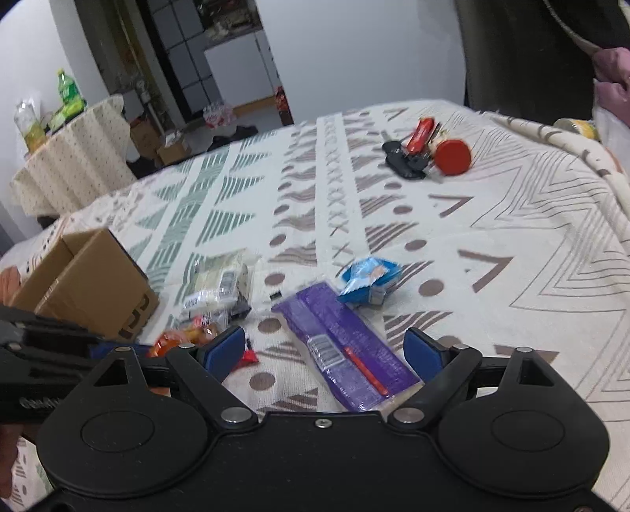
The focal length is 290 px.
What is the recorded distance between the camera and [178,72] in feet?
8.190

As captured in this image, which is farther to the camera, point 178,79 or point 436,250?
point 178,79

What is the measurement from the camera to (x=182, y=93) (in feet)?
8.828

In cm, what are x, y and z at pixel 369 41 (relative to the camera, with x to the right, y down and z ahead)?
(21.5, -101.1, 108.1)

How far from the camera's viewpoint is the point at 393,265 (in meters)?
0.199

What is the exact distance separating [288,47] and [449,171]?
125.0 cm

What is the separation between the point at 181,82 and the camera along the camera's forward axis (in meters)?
2.596

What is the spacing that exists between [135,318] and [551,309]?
34.5cm

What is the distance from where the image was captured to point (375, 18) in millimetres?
992

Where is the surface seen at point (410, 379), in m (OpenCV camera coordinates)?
(0.045, 0.063, 0.140)

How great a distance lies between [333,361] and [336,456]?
4.36 inches

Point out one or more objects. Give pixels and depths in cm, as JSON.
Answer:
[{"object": "blue crinkly packet", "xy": [368, 280], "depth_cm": 19.1}, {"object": "long purple wrapped snack", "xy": [347, 355], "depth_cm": 15.7}]

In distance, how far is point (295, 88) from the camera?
4.165 feet

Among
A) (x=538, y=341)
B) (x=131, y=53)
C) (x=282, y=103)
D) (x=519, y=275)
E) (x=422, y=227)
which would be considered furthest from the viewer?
(x=131, y=53)

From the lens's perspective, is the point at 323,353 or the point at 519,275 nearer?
the point at 323,353

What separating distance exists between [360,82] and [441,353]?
145.7 cm

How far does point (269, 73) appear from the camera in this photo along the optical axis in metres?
2.215

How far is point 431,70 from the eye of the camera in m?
1.160
